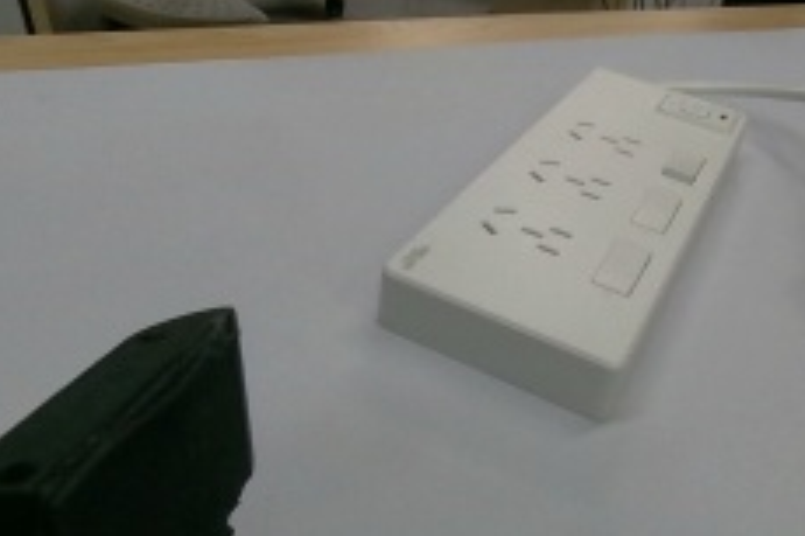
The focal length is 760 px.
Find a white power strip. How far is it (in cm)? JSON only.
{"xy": [526, 282], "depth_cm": 25.5}
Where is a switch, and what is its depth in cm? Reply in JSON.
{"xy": [617, 275], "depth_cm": 26.6}
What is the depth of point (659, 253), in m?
0.280
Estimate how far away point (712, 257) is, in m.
0.326
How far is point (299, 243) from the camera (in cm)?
29.5
